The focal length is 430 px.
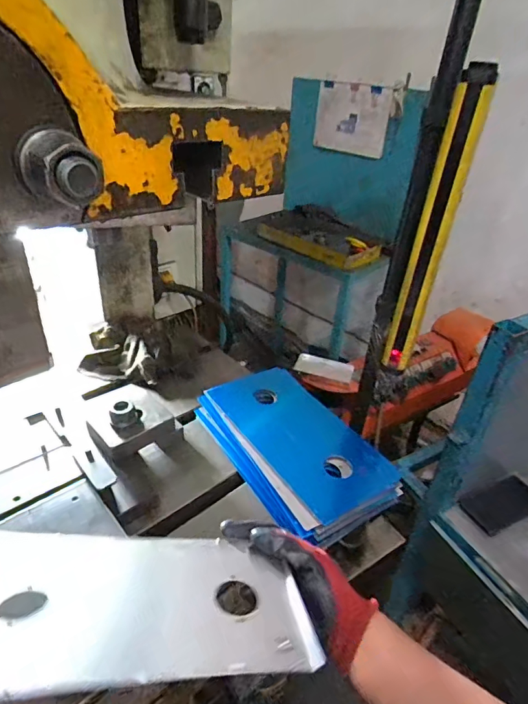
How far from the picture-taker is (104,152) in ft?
0.82

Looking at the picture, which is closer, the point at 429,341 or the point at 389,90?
the point at 429,341

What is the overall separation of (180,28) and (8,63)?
0.32m

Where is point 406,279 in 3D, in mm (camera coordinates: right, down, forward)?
(182, -92, 553)

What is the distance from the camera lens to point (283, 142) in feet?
1.09

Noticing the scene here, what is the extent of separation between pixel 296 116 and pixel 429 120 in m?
1.31

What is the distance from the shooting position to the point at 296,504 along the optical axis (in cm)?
53.7

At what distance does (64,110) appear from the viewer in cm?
22.6

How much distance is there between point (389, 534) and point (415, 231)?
1320 mm

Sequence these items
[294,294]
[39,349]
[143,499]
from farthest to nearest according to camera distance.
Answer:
1. [294,294]
2. [143,499]
3. [39,349]

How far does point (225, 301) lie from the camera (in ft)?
6.35

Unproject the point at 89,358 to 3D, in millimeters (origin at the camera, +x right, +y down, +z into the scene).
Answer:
(-326, 11, 808)

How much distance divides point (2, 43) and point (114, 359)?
0.64m

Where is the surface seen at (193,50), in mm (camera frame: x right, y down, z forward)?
(-80, -340, 489)

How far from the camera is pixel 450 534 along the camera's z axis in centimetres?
79.6

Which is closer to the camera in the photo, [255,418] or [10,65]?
[10,65]

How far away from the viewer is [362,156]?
5.156ft

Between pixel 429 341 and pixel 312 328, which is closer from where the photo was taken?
pixel 429 341

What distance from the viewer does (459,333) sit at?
116.4 cm

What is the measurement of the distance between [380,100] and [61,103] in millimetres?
1456

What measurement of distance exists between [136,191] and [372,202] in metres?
1.52

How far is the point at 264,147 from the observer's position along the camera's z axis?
0.32 meters

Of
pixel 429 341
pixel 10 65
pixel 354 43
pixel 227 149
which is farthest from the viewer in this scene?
pixel 354 43
